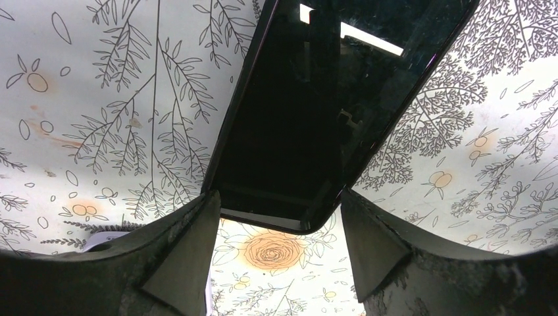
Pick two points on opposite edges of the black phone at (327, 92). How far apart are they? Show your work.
True size ≈ 7.6 cm
Edge pixels: (252, 41), (387, 134)
Apparent size = √((387 − 252)² + (134 − 41)²) = 164 px
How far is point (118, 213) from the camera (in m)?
0.172
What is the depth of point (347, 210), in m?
0.137
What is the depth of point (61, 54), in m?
0.118
